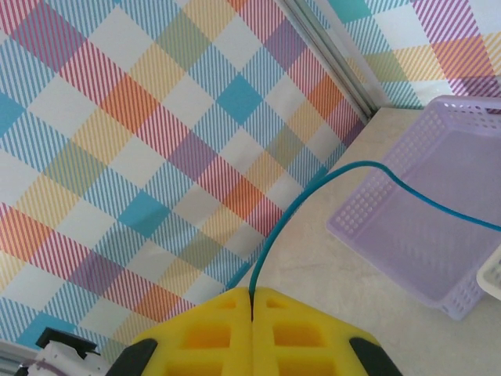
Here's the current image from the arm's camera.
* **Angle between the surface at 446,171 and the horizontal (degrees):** 0°
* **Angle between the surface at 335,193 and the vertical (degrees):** 90°
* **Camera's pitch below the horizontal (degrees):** 29°
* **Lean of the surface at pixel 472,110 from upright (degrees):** 2°
